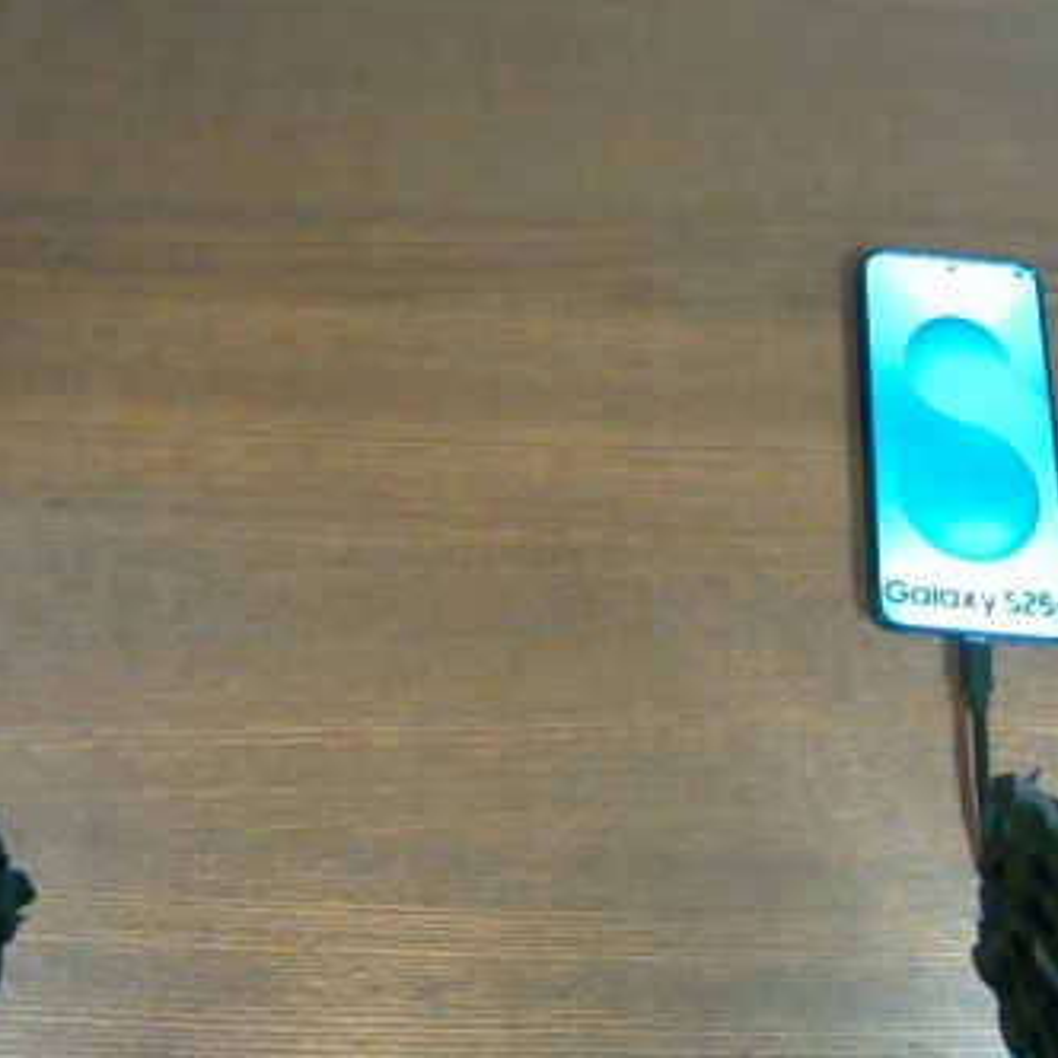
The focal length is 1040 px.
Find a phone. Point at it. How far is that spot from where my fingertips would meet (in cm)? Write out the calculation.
Where the fingertips would meet: pixel (491, 852), depth ≈ 9.5 cm
Phone: pixel (970, 552), depth ≈ 37.8 cm
Ahead = object depth - fingertip depth = 37.8 - 9.5 = 28.3 cm
Right of the fingertips ≈ 17.3 cm
Down from the fingertips ≈ -0.9 cm
Straight-line distance = sqrt(ahead^2 + right^2 + down^2) = sqrt(28.3^2 + 17.3^2 + (-0.9)^2) = 33.2 cm
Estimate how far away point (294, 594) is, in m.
0.363
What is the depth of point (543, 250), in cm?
41.8
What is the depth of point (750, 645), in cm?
37.0
